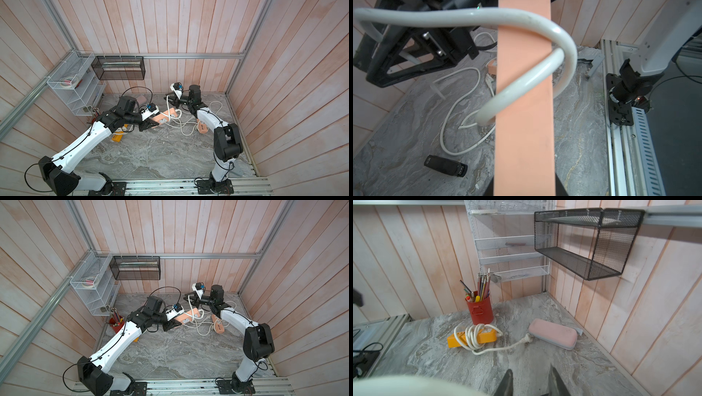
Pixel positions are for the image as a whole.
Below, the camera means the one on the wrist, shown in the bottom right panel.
How far must I translate sideways so my jaws align with the pink case at (552, 333) (inches)? Reply in plain English.
Probably 2.8in to the right.
What depth does the camera see the pink case at (552, 333) at (inches)? Reply in plain English.
Roughly 18.3in from the viewpoint.
